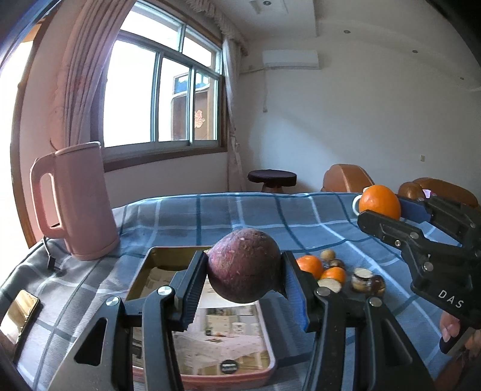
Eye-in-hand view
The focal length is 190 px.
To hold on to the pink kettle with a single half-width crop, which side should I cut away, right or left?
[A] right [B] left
[A]
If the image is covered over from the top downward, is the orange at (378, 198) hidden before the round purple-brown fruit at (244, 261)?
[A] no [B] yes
[B]
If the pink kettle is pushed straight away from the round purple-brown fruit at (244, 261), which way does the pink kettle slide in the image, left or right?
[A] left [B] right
[A]
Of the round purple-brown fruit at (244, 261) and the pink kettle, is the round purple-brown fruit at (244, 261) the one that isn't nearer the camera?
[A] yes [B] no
[B]
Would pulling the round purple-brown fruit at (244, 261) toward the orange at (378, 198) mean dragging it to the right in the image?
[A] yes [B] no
[A]
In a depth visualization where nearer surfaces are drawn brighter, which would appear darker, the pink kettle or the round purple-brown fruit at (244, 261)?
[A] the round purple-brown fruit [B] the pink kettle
[B]
